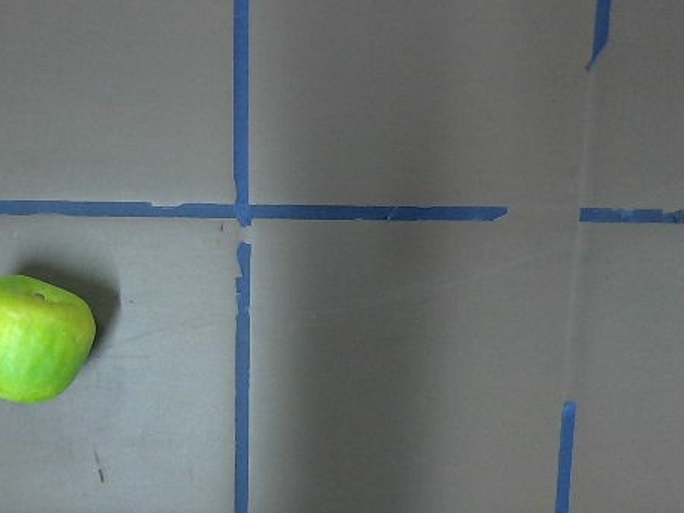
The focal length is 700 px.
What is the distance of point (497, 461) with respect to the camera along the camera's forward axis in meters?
0.527

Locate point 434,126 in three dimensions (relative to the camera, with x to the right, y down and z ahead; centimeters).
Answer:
(6.3, -8.9, 48.7)

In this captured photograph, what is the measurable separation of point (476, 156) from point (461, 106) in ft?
0.116

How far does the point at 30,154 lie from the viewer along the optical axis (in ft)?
1.539

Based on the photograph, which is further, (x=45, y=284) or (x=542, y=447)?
(x=542, y=447)

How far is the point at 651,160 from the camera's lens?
501mm

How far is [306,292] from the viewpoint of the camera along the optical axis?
498 millimetres

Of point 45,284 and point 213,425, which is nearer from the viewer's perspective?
point 45,284

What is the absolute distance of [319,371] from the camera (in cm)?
50.7

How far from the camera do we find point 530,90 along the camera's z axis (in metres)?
0.488

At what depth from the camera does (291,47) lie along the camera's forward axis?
0.472 metres

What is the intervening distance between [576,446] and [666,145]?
22.7 centimetres

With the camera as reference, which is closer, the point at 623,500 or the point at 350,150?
the point at 350,150

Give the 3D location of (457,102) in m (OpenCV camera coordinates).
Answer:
(0.078, -0.105, 0.486)

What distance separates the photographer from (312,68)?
1.559 ft

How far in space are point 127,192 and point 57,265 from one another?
0.073m

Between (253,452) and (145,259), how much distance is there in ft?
0.535

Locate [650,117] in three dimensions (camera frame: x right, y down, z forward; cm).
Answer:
(21.2, -9.5, 49.7)

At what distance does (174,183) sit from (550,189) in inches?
10.28

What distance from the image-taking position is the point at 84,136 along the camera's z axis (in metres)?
0.470

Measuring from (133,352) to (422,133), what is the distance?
0.256 meters
